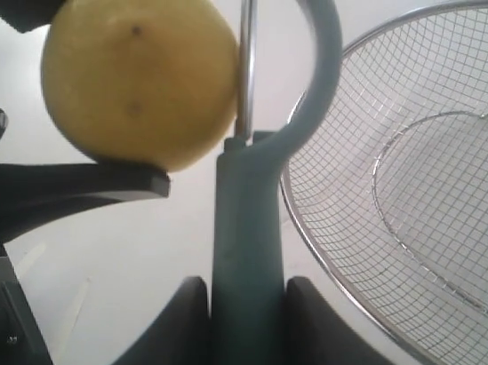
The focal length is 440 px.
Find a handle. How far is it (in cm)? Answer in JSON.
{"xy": [249, 294], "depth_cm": 9.9}
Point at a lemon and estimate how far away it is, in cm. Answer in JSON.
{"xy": [139, 80], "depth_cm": 11.0}
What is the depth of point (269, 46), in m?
0.446
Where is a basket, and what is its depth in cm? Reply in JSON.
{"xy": [419, 223], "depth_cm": 30.1}
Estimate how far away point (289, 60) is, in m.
0.424
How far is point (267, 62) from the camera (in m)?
0.439
